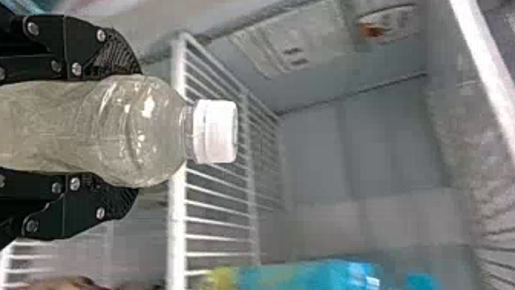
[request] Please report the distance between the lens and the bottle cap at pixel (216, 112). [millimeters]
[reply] 153 mm
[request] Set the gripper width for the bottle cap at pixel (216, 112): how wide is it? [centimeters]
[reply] 2.0 cm
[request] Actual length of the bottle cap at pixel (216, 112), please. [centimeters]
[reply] 2.8 cm
